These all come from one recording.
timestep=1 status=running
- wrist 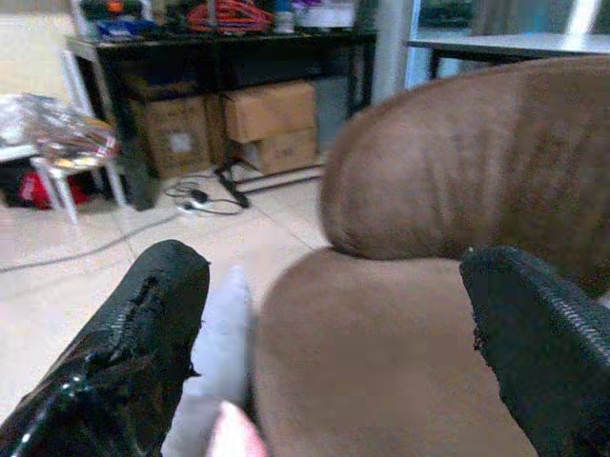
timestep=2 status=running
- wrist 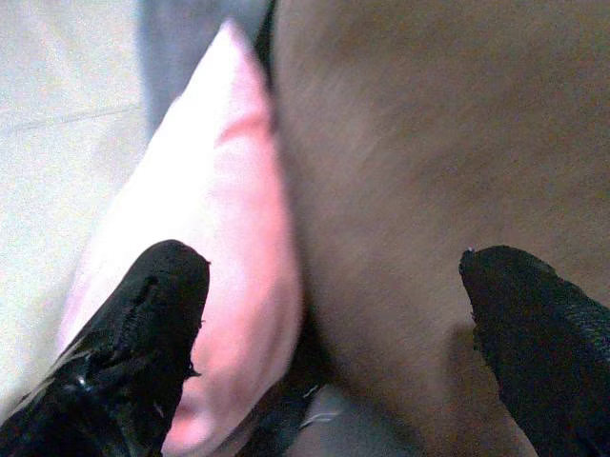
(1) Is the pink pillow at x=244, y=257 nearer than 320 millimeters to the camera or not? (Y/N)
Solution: Y
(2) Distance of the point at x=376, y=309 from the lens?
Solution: 155 millimeters
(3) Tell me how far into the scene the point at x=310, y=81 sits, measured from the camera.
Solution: 204 millimeters
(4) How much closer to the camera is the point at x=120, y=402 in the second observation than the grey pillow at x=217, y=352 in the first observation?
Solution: 473 millimeters
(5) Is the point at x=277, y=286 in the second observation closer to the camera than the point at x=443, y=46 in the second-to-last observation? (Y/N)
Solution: Y
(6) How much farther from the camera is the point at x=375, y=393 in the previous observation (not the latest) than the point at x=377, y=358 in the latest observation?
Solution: 298 millimeters
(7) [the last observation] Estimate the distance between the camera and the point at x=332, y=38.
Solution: 205 millimeters
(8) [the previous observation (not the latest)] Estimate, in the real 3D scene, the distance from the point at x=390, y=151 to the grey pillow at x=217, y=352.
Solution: 435 millimeters
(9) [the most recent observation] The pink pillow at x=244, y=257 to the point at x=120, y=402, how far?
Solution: 124 millimeters
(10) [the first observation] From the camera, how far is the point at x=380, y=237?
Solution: 720 millimeters
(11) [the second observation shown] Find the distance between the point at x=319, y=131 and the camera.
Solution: 189 millimeters
